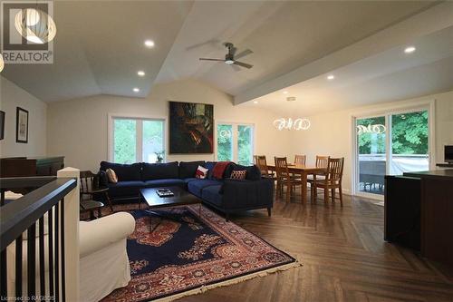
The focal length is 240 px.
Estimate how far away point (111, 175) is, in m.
4.81
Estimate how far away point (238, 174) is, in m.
4.57
